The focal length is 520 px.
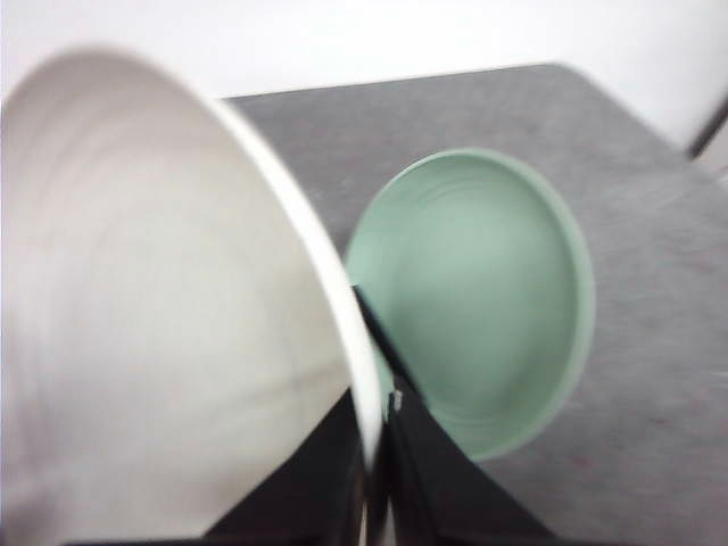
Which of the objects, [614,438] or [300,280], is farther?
[614,438]

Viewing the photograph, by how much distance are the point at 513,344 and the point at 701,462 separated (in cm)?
23.8

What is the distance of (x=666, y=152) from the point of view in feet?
2.596

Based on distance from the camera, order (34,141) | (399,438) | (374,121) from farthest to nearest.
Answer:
(374,121) → (34,141) → (399,438)

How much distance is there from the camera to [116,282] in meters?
0.181

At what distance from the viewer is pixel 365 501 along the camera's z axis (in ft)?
0.338

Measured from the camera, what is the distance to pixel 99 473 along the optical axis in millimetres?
187

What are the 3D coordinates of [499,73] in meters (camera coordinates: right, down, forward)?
(0.198, -0.327, 0.851)

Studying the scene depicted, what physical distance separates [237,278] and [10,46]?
0.505 m

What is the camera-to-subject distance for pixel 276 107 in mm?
655

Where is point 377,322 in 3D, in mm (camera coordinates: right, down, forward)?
(-1, 37, 378)

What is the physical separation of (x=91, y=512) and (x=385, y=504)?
136 mm

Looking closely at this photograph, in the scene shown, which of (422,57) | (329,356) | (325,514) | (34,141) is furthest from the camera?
(422,57)

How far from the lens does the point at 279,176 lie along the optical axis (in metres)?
0.121

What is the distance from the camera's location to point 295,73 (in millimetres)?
669

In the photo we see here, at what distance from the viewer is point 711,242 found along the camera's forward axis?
2.130 feet

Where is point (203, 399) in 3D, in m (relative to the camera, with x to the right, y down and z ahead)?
(-0.057, 0.041, 0.168)

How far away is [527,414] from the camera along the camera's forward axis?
1.032 feet

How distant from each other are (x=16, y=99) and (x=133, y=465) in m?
0.128

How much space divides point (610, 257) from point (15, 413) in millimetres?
565

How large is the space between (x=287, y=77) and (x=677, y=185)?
554 millimetres

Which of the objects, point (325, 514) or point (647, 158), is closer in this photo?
point (325, 514)

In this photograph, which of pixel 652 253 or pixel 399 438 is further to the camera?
pixel 652 253
